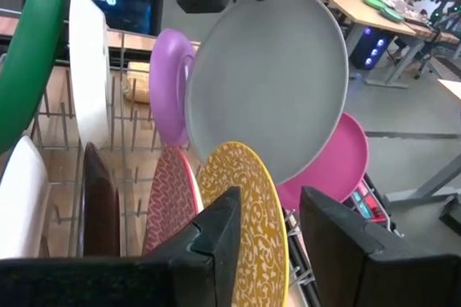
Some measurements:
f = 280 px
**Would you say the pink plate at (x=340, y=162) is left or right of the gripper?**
right

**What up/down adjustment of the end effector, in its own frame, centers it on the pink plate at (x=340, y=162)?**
12.8 centimeters down

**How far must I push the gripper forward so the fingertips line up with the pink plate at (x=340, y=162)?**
33.6 centimeters

